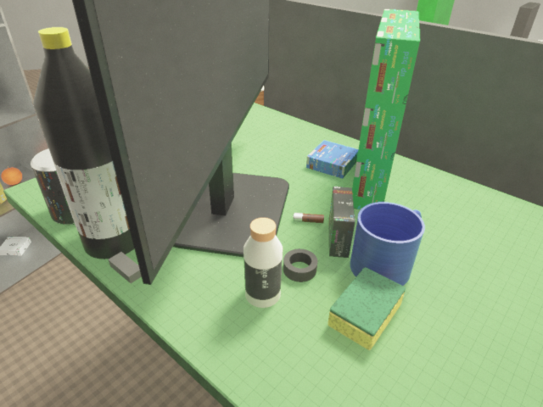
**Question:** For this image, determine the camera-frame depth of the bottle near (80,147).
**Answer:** The bottle near (80,147) sits about 19.4 inches away.

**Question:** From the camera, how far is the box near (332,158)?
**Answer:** It's about 31.4 inches away.

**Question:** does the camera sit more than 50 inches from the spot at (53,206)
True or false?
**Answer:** False

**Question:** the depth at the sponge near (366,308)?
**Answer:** Around 19.4 inches.

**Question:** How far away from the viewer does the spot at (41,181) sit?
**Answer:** Somewhere near 24.1 inches.

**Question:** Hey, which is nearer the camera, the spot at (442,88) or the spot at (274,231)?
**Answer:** The spot at (274,231) is closer to the camera.

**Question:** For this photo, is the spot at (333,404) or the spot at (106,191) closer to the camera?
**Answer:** That would be the spot at (333,404).

